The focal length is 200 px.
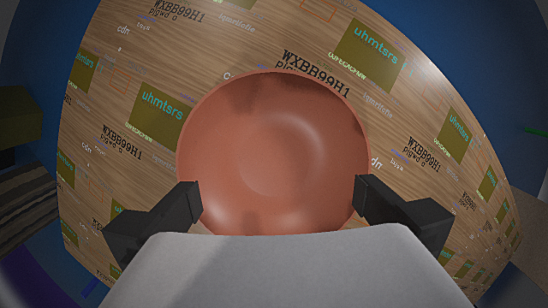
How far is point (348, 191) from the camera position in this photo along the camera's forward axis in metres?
0.191

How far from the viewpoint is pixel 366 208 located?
10.2 cm

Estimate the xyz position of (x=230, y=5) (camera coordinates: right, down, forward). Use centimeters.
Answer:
(-4.7, -16.1, 17.1)

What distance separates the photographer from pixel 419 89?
0.626 feet

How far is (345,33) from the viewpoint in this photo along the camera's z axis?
17.9 cm

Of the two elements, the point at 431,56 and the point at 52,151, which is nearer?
the point at 431,56

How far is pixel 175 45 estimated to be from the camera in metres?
0.181

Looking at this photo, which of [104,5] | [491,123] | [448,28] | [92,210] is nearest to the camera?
[104,5]

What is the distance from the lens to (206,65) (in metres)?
0.188

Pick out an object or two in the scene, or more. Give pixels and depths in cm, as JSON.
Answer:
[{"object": "bowl", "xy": [273, 155], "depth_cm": 20.6}]

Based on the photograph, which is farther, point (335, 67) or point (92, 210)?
point (92, 210)

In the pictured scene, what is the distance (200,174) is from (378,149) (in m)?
0.197

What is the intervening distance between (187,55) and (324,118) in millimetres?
159

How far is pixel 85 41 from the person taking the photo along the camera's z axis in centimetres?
16.9

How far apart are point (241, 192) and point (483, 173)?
414 mm

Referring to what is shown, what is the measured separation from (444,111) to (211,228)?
32.1cm

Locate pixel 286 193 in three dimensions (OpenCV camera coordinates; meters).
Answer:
(0.014, 0.044, 0.216)

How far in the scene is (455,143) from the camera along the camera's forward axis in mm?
206
